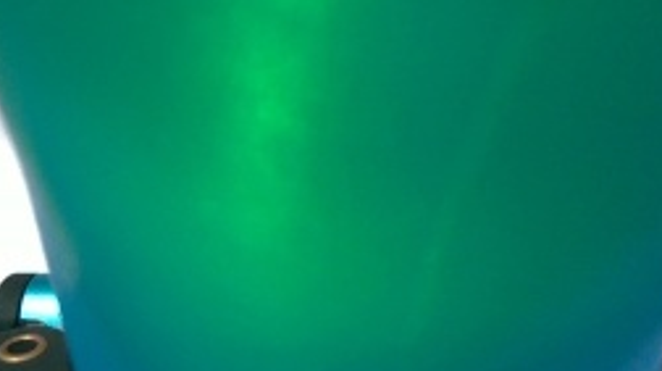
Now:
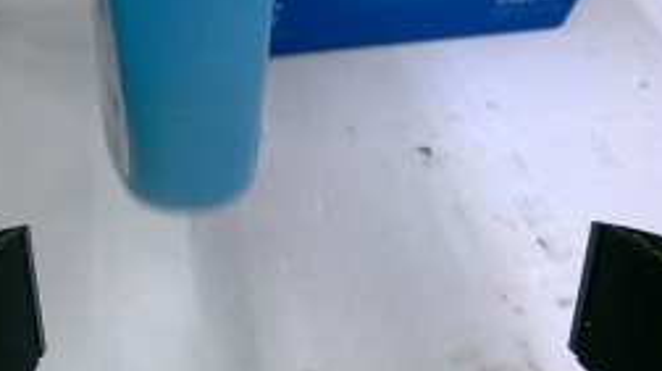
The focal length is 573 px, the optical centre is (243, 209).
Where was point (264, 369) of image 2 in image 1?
out of view
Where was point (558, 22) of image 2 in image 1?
hidden
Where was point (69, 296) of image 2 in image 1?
out of view
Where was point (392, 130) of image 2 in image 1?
hidden
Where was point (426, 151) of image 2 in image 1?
hidden
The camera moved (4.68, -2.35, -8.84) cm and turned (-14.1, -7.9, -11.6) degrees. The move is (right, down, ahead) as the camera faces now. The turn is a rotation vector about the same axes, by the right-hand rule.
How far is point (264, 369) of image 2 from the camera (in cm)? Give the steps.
Same point in image 1: out of view, so can't triangulate
Depth by eye ~ 24.5 cm
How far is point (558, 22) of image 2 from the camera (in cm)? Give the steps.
Same point in image 1: hidden, so can't triangulate
Depth by eye ~ 37.0 cm
